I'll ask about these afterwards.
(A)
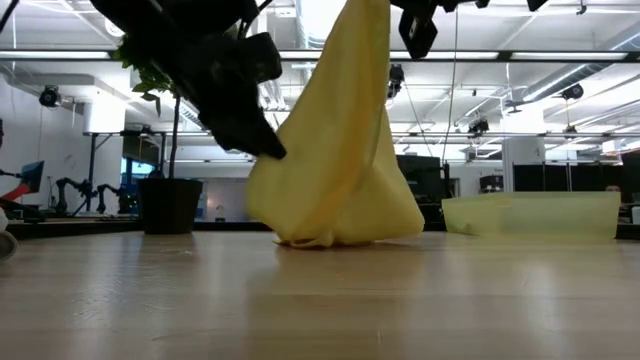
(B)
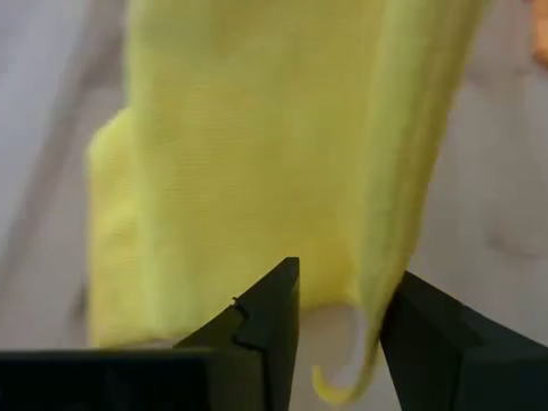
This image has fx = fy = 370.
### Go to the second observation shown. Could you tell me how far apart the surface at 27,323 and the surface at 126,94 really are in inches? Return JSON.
{"value_in": 5.6}

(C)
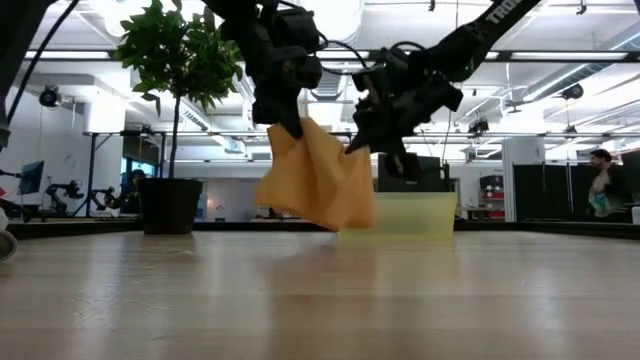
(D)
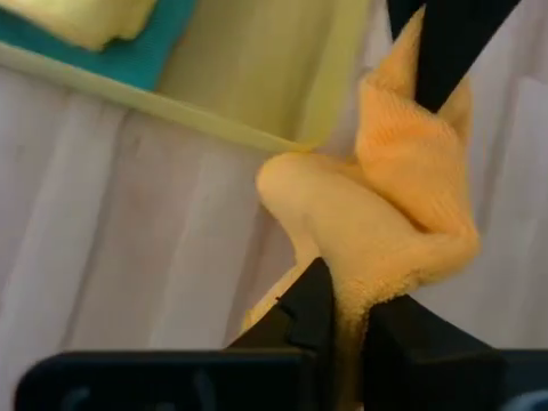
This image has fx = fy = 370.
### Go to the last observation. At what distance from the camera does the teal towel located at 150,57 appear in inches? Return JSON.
{"value_in": 9.2}

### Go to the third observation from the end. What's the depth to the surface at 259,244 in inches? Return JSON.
{"value_in": 7.3}

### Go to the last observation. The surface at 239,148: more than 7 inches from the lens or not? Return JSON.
{"value": true}

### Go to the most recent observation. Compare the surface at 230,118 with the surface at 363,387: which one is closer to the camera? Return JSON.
{"value": "surface at 363,387"}

